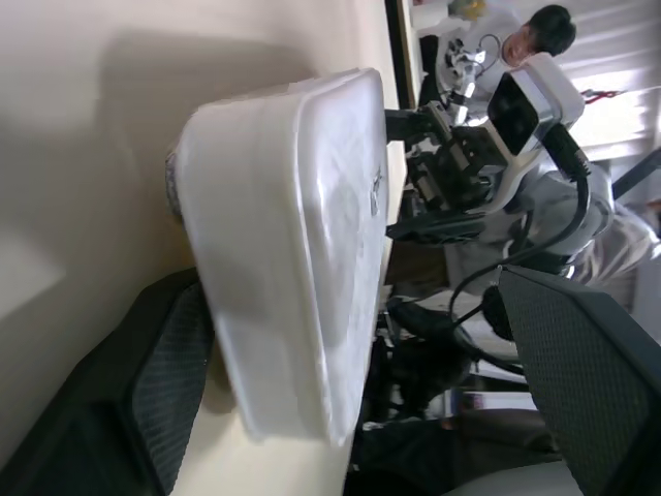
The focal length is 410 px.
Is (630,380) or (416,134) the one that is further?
(416,134)

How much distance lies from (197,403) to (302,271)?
35mm

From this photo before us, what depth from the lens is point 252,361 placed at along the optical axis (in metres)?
0.081

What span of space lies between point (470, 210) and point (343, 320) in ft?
0.692

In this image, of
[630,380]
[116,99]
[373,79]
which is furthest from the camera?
[373,79]

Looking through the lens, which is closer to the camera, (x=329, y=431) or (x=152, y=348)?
(x=152, y=348)

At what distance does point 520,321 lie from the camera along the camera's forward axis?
0.091m

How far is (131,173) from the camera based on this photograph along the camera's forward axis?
0.272 ft

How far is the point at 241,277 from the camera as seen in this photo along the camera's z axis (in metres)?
0.071

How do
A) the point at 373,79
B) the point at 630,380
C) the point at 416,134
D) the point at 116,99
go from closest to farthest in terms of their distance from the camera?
1. the point at 630,380
2. the point at 116,99
3. the point at 373,79
4. the point at 416,134

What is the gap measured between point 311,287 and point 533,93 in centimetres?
22.1

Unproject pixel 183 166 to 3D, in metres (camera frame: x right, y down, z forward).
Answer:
(-0.024, -0.014, 0.067)

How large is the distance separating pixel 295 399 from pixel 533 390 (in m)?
0.049

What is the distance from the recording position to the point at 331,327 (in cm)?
7.5

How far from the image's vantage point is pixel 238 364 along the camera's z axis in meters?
0.083

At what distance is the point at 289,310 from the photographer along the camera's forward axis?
72 millimetres

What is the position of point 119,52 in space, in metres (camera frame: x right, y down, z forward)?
(-0.043, -0.040, 0.081)

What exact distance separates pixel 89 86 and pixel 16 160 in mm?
20

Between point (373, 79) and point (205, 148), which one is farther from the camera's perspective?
point (373, 79)

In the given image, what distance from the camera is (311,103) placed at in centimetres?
7.1

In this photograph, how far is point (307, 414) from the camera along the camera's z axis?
0.283 ft

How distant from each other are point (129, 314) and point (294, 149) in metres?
0.039

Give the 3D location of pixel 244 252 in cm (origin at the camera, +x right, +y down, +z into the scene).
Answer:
(-1.4, 0.1, 6.9)
